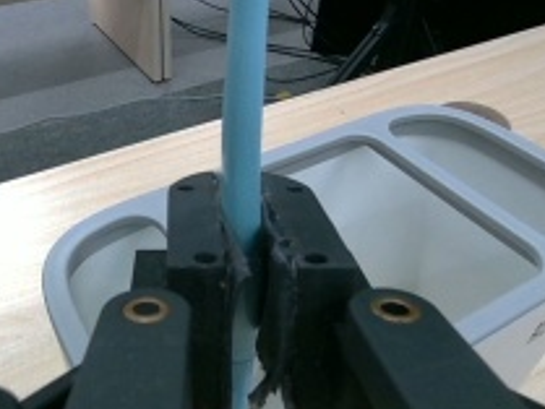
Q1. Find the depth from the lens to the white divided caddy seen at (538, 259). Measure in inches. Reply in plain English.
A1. The white divided caddy seen at (538, 259) sits 5.8 inches from the camera.

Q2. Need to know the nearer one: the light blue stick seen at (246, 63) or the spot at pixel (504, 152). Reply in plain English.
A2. Between the light blue stick seen at (246, 63) and the spot at pixel (504, 152), the one more in the foreground is the light blue stick seen at (246, 63).

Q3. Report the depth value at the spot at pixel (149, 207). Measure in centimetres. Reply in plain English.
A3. From where the picture was taken, the spot at pixel (149, 207) is about 14.8 centimetres away.

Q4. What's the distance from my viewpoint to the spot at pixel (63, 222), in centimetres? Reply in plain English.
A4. The estimated depth of the spot at pixel (63, 222) from the camera is 29.8 centimetres.

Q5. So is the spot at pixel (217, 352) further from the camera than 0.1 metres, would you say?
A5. no

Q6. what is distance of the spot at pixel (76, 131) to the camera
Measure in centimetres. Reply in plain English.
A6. Along the camera's viewing axis, the spot at pixel (76, 131) is 144.0 centimetres out.

